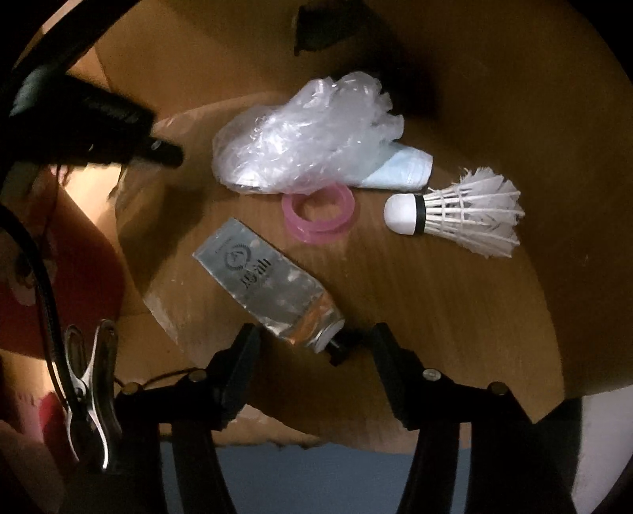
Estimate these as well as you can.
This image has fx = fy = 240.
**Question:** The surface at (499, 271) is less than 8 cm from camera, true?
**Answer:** no

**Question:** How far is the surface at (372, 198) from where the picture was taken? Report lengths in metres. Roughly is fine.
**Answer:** about 0.16 m

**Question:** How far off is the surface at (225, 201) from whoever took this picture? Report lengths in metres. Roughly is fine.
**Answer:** about 0.16 m

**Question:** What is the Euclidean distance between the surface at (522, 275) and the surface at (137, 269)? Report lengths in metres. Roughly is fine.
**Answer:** about 0.29 m

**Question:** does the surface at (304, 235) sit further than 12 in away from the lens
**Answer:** no

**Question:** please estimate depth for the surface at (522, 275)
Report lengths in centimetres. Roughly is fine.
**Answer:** about 14 cm

